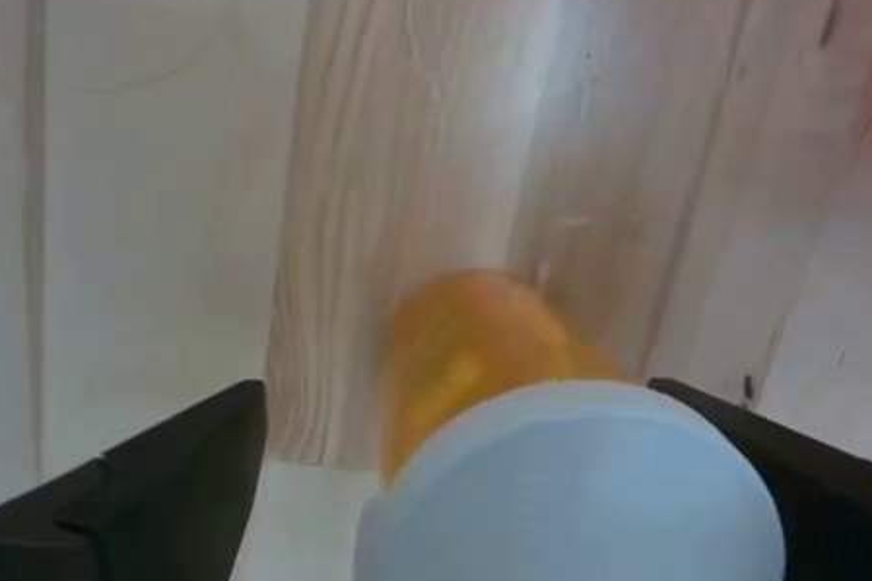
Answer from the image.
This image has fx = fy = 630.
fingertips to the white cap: 1.9 in
